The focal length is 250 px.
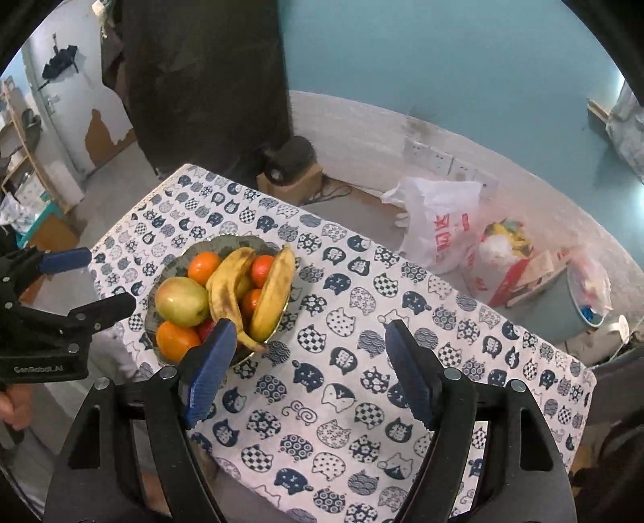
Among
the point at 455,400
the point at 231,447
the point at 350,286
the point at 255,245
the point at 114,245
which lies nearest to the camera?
the point at 455,400

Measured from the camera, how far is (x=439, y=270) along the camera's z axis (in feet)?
2.512

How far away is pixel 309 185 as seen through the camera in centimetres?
100.9

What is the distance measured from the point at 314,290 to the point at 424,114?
25.34 inches

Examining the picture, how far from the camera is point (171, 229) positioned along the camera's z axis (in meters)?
0.502

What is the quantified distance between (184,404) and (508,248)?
2.411ft

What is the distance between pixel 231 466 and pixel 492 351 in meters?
0.406

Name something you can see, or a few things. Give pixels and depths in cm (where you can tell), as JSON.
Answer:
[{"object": "patterned bowl", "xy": [232, 243], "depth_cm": 41.6}, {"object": "green mango", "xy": [182, 301], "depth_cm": 26.6}, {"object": "white plastic bag", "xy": [438, 222], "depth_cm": 66.3}, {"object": "table", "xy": [361, 322], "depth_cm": 33.8}, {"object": "blue bin", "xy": [580, 297]}]

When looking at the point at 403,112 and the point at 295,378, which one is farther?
the point at 403,112

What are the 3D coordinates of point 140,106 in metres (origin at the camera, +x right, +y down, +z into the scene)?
(-0.567, -0.510, 0.558)

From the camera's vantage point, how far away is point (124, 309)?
0.129 m

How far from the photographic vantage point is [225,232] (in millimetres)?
487

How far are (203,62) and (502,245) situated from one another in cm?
99.2

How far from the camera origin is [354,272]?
373mm

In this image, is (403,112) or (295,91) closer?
(403,112)

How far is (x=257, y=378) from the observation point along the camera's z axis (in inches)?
11.62

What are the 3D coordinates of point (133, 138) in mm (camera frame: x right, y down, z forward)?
(-1858, -1283, 1874)

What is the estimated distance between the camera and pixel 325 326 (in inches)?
13.07
